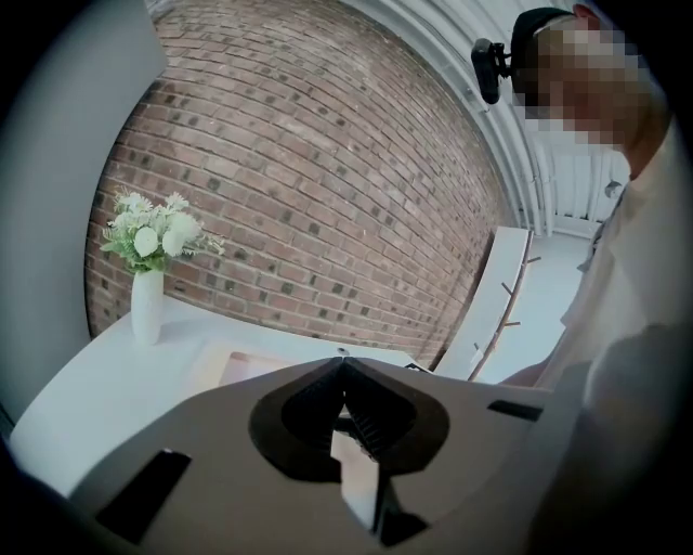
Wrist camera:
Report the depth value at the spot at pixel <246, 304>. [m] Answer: 0.533 m
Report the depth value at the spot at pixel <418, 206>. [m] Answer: 0.724 m
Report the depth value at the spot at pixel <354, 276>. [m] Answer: 0.682 m
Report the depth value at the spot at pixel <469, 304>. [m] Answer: 1.233 m
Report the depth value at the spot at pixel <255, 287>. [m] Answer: 0.532 m
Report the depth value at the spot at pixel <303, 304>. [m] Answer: 0.623 m
